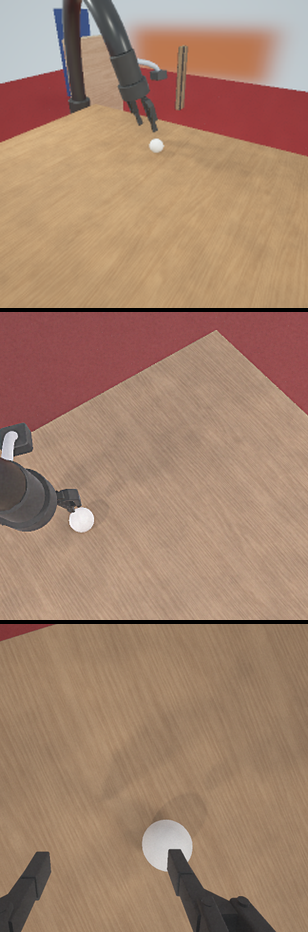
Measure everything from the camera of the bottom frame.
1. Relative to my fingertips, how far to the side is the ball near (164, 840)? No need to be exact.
right 39 mm
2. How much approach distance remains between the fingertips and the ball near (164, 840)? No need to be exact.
about 25 mm
